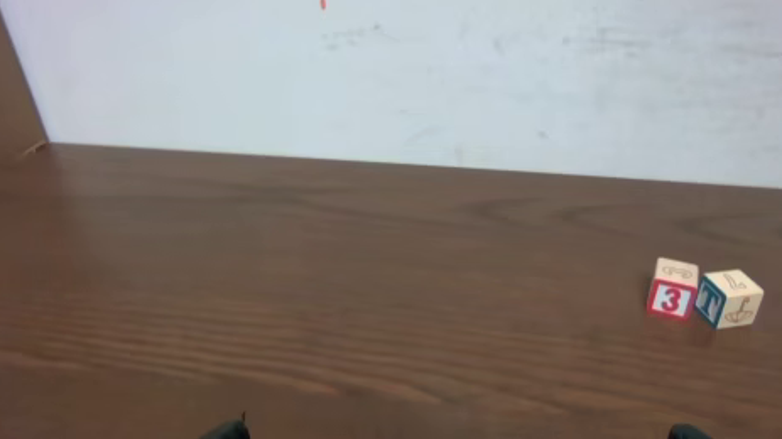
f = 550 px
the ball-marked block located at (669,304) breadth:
0.03 metres
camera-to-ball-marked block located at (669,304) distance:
0.40 metres
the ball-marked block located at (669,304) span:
0.04 metres
